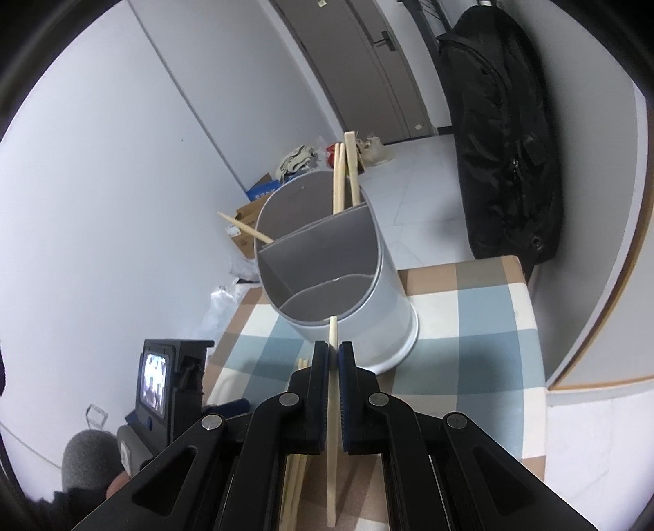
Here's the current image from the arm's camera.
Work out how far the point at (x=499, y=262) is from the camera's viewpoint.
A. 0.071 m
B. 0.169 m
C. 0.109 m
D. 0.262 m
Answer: D
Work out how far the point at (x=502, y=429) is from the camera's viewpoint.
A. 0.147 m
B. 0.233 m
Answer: A
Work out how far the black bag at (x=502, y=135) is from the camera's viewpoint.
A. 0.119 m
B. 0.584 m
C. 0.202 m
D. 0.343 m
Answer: C
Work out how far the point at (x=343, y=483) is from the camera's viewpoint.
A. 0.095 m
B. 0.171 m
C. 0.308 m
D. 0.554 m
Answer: B
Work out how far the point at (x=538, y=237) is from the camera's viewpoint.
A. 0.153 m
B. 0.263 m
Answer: B
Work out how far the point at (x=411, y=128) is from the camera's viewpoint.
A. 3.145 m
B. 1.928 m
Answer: B
